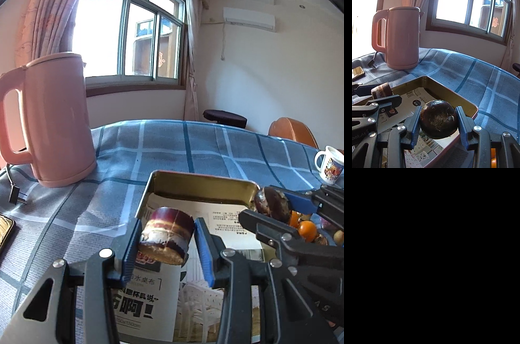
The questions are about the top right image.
[INFO] depth reading for the dark round fruit at (439, 119): 4 inches.
